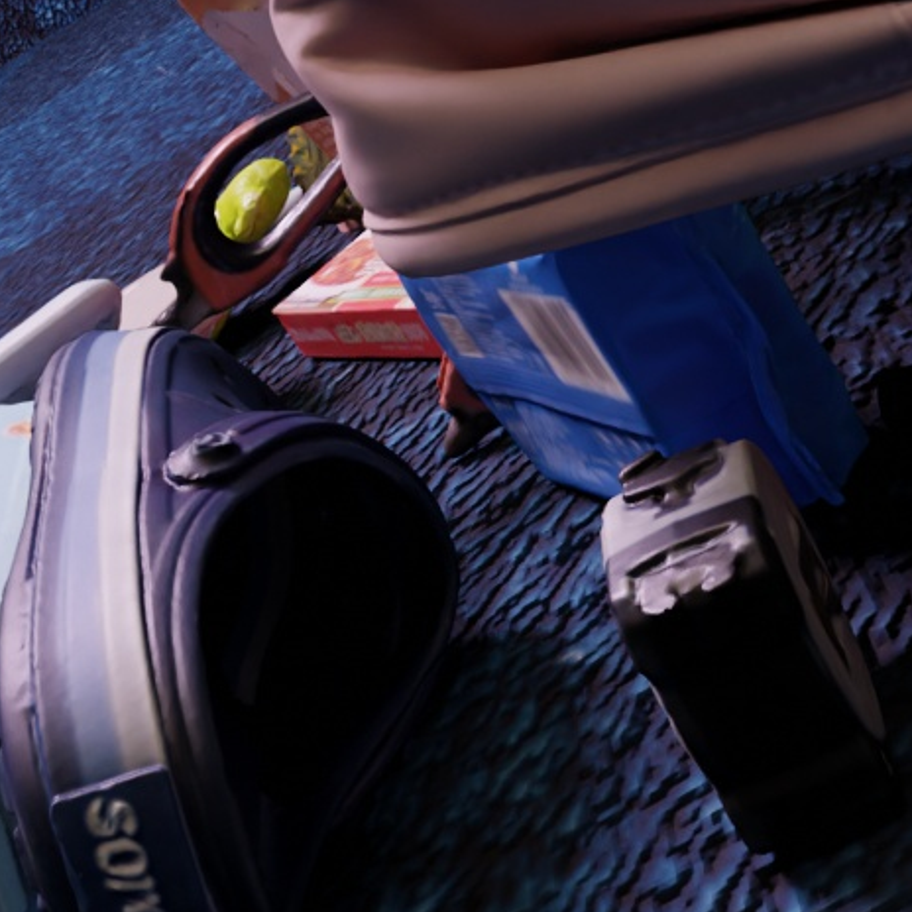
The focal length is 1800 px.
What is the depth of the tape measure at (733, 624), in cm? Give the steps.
Edge pixels: (657, 456), (832, 849)
True size ~ 8.1 cm
Size in pixels = sqrt((832 - 657)**2 + (849 - 456)**2) = 430 px
Depth = focal length * true size / size in pixels = 1800 * 8.1 / 430 = 33.9 cm
